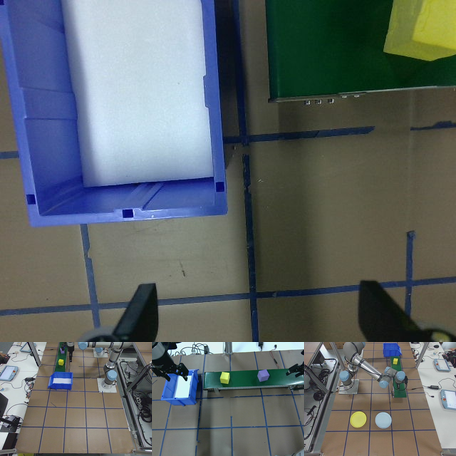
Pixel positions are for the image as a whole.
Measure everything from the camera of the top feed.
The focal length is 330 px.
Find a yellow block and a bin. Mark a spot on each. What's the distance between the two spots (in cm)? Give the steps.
Yellow block: pixel (424, 32), depth: about 33.0 cm
Bin: pixel (214, 107), depth: about 31.9 cm
Gap across the image: about 22.4 cm
Depth gap = 33.0 - 31.9 = 1.1 cm
Straight-line distance = sqrt(gap across the image^2 + depth gap^2) = sqrt(22.4^2 + 1.1^2) = 22.4 cm
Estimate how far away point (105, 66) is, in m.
0.410
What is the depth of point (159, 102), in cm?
41.9
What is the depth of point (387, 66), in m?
0.381
